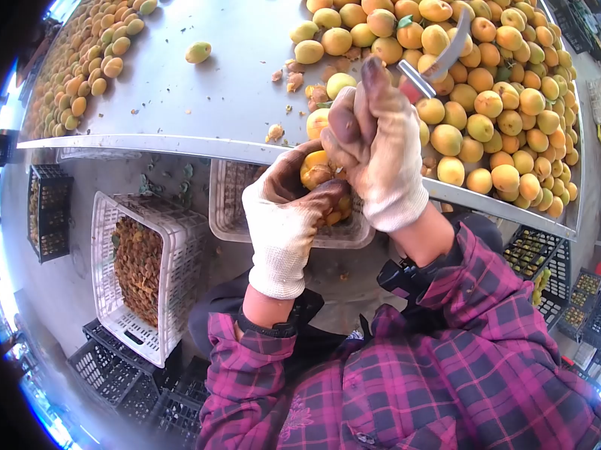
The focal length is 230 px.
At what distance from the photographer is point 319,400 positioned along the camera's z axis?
0.21 m

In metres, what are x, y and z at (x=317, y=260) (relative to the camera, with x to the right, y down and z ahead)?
(0.058, 0.122, 0.794)

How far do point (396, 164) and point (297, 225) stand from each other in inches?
3.81

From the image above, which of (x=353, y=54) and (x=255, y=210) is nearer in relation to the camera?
(x=255, y=210)

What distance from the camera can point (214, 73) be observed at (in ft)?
1.06

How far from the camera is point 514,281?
0.17 meters

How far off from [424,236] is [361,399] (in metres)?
0.17

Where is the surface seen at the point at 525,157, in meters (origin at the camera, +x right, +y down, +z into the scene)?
(0.394, -0.120, 0.249)

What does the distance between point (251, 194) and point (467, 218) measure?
11.07 inches

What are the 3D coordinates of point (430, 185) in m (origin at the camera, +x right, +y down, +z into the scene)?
(0.178, -0.054, 0.278)

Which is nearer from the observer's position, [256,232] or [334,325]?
[256,232]

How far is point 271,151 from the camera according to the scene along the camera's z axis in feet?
0.93

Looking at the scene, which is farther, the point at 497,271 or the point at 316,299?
the point at 316,299

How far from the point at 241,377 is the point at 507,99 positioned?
1.833ft

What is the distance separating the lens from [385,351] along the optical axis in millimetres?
245

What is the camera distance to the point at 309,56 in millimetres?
283

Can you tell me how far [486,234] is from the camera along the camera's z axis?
0.23 meters

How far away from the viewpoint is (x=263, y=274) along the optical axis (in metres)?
0.21

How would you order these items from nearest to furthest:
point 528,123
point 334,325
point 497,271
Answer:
point 497,271
point 528,123
point 334,325

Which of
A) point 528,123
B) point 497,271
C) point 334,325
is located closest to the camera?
point 497,271

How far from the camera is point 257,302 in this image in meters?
0.22

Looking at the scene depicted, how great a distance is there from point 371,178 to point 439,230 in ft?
0.27

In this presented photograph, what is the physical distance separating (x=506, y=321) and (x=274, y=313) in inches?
9.51
